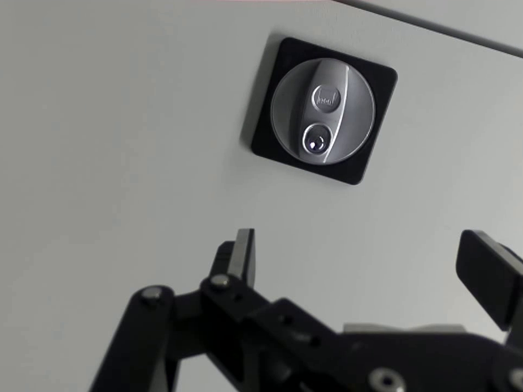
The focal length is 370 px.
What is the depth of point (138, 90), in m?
0.277
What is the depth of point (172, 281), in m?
0.301
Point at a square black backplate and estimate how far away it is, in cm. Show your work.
Position in the image: (297, 50)
Edge pixels: (305, 169), (341, 53)
Size in the image = √((341 - 305)² + (169 - 53)²) = 121 px
Real size ≈ 8.6 cm
Depth = focal length · real size / size in the image = 370 · 8.6 / 121 = 26.3 cm
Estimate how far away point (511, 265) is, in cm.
12.5
